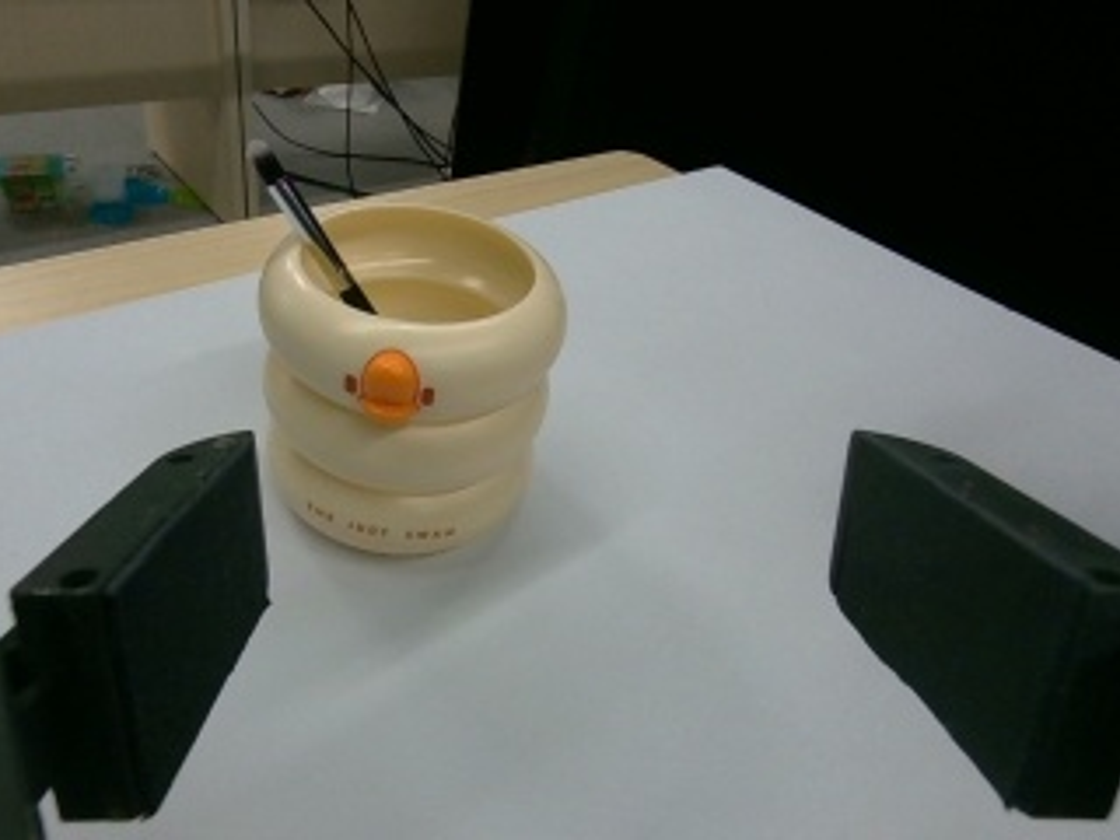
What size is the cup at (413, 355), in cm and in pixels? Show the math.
Physical size ≈ 12.4 cm
Endpoints: (413, 208), (413, 551)
Size in the image = 551 - 208 = 343 px
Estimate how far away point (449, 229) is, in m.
0.28
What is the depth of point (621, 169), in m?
0.67
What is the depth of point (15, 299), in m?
0.40
